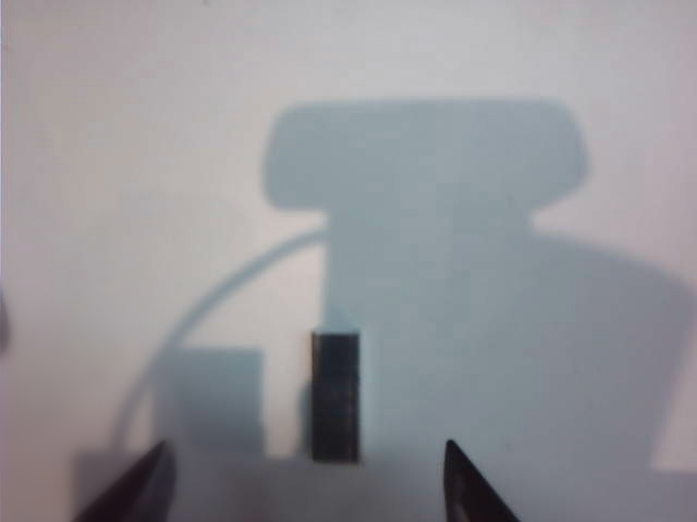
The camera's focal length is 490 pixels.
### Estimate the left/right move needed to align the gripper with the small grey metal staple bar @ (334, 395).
0.3 cm right.

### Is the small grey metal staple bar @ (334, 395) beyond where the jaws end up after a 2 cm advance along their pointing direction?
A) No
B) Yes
B

